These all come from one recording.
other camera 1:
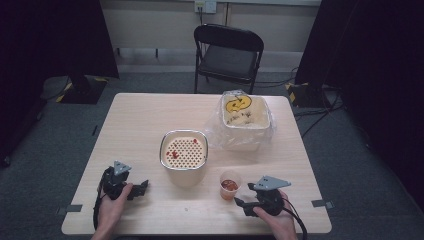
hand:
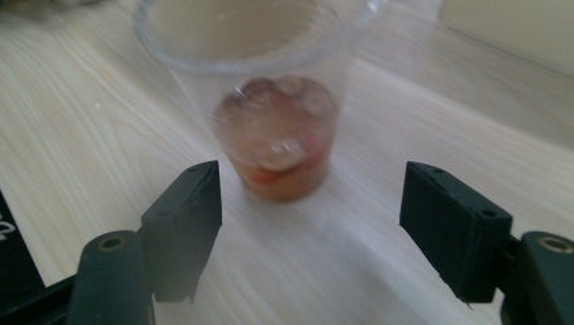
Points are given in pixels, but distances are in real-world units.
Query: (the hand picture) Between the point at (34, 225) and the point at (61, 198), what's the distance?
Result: 0.018 metres.
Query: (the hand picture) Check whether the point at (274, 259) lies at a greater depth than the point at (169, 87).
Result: No.
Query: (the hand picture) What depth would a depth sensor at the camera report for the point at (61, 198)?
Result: 0.166 metres.
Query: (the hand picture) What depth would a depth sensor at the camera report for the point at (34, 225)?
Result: 0.158 metres.
